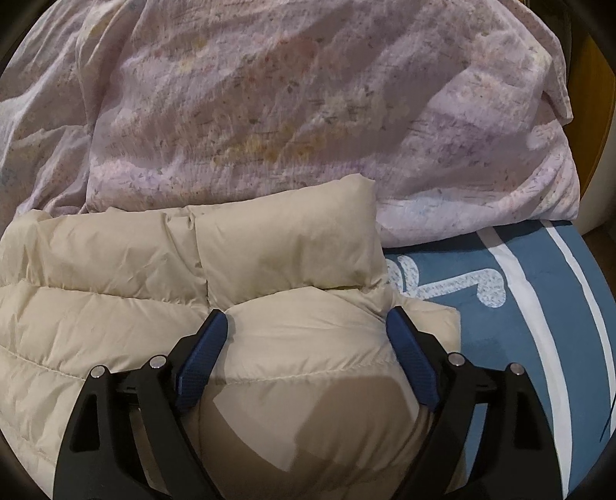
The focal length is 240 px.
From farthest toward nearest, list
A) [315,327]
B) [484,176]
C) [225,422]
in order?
[484,176], [315,327], [225,422]

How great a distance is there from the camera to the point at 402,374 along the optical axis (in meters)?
0.080

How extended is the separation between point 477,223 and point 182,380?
7.40 inches

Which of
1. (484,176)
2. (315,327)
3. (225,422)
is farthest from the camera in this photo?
(484,176)

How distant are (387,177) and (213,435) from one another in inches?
6.07

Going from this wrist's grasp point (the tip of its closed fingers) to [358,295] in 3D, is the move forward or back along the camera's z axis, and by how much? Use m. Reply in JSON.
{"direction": "back", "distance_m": 0.020}

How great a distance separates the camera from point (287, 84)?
0.095m

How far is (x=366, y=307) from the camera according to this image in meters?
0.108

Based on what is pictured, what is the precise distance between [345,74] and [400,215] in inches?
3.59

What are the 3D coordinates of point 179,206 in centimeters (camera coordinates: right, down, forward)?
(-8.4, -2.9, 13.8)

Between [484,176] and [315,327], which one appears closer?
[315,327]

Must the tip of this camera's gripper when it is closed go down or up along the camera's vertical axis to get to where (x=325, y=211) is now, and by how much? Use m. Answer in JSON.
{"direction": "up", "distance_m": 0.053}

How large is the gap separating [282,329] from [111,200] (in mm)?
164

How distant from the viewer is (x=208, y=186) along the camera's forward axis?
0.132 m

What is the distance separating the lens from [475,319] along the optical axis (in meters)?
0.121

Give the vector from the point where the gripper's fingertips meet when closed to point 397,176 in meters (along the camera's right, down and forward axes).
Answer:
(0.053, -0.081, 0.001)

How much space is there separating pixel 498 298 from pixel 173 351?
19.6 cm

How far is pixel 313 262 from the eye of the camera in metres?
0.109

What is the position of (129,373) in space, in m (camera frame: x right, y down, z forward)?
(-0.067, 0.046, 0.061)

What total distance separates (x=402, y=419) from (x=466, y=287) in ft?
0.364

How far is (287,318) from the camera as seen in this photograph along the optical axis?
101mm

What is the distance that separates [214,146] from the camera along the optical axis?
11.8 cm

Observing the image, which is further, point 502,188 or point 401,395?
point 502,188

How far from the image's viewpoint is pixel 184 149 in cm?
11.8

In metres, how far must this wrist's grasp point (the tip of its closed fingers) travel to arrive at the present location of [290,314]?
0.029

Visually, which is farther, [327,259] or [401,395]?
[327,259]

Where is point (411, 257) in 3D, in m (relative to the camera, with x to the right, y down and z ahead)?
(0.072, 0.005, 0.153)
